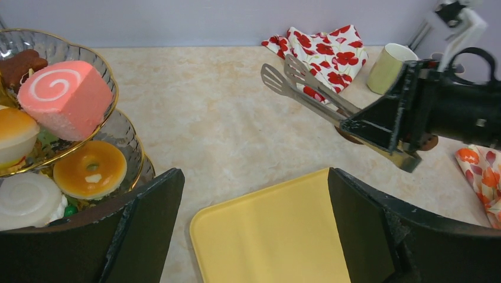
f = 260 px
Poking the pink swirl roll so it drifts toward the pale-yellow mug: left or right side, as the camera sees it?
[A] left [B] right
[A] left
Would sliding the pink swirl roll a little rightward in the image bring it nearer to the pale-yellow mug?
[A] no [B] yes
[B] yes
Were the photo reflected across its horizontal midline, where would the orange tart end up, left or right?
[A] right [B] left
[B] left
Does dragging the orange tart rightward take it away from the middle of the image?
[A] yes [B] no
[B] no
